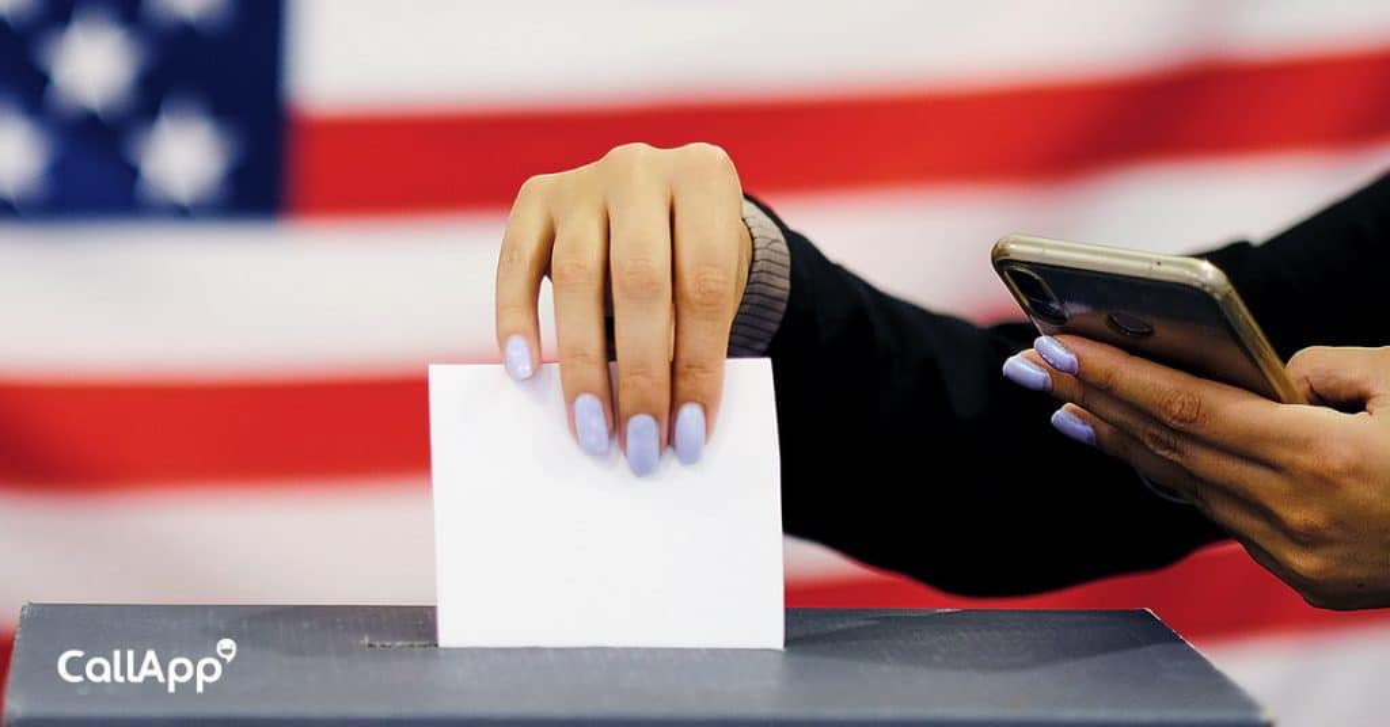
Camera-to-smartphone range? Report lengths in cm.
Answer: Close to 72.3 centimetres.
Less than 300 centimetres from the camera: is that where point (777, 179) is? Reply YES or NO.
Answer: YES
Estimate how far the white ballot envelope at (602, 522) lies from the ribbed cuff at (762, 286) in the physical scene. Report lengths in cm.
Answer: About 20.0 centimetres apart.
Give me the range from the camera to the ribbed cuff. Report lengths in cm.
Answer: 89.4 centimetres, roughly.
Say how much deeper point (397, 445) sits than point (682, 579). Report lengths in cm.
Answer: That's about 57.3 centimetres.
